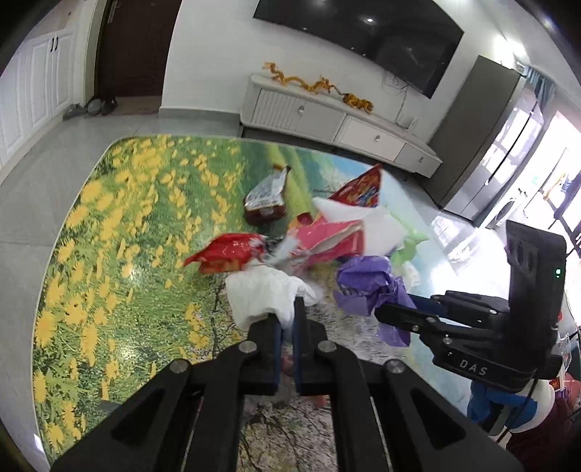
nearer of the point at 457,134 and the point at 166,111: the point at 166,111
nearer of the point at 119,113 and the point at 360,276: the point at 360,276
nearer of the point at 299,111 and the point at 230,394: the point at 230,394
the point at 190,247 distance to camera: 197 mm
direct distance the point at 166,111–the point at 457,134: 2504 mm
